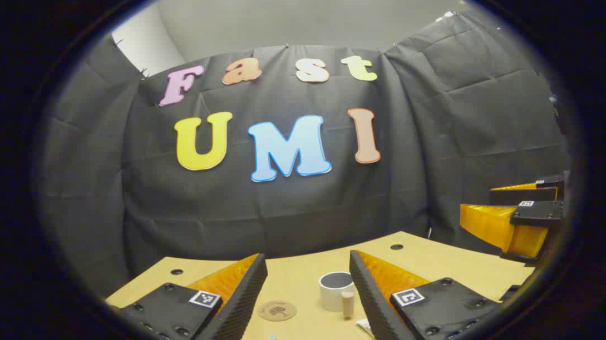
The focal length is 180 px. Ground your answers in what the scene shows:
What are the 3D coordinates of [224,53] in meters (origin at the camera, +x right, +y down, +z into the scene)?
(-0.610, -1.022, 0.979)

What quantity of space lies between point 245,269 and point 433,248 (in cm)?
76.6

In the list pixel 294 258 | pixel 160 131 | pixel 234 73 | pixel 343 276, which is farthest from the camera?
pixel 234 73

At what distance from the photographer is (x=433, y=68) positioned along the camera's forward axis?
2.226ft

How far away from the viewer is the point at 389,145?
938 millimetres

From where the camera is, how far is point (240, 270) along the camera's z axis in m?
0.10

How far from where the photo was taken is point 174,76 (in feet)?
3.07

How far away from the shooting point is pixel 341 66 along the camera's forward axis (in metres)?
0.97

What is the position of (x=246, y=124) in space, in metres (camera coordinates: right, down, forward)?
(-0.319, -0.292, 0.933)

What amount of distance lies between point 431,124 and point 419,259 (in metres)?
0.83

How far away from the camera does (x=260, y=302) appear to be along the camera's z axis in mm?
367

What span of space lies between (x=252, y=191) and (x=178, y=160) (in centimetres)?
50.3

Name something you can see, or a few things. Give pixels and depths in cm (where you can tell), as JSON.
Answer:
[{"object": "white cup", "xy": [335, 290], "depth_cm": 30.5}, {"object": "round cork coaster", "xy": [276, 310]}]

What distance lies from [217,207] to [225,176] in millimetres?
191

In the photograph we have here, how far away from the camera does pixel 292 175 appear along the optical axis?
2.982ft

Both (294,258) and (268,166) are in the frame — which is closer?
(294,258)

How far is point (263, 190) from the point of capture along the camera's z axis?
0.90m

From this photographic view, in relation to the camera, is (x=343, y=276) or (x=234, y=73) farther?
(x=234, y=73)
